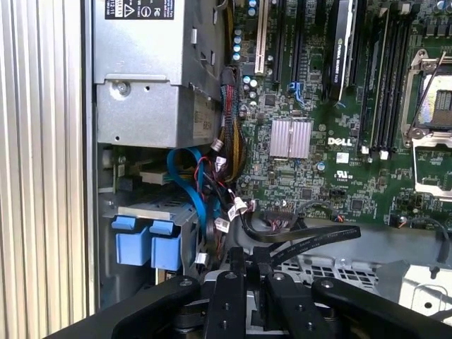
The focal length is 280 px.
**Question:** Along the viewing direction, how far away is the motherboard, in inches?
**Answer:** 12.6 inches

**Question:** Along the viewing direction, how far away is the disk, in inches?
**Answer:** 8.8 inches

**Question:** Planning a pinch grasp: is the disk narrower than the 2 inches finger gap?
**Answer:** yes

